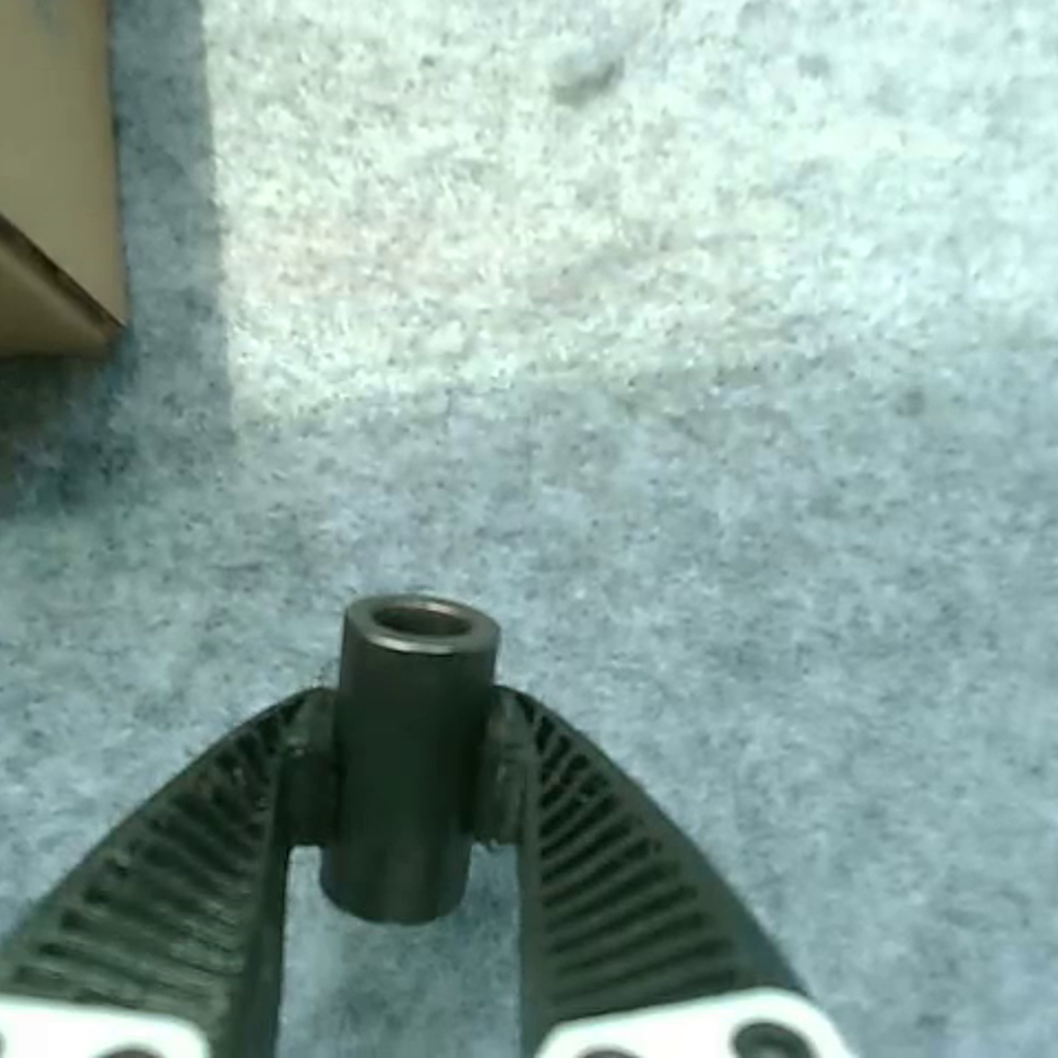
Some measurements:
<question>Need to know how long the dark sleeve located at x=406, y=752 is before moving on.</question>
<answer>39 millimeters</answer>
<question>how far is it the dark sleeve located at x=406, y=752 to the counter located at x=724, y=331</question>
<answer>82 millimeters</answer>
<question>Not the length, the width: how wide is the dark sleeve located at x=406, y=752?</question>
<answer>17 millimeters</answer>
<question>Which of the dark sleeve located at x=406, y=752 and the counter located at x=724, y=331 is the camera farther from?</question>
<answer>The counter</answer>
